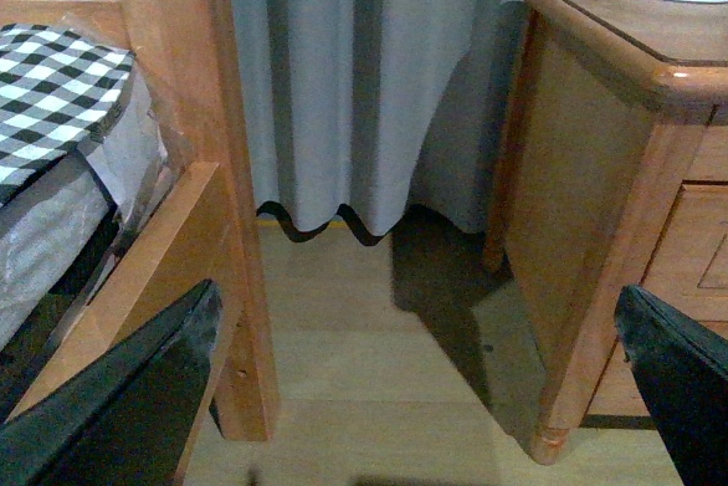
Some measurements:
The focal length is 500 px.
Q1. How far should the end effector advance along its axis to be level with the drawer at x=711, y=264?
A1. I'd say 0.258 meters.

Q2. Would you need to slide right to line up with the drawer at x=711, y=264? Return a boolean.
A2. True

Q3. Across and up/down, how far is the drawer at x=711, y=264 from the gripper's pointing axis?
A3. Go 0.282 meters right and 0.191 meters down.

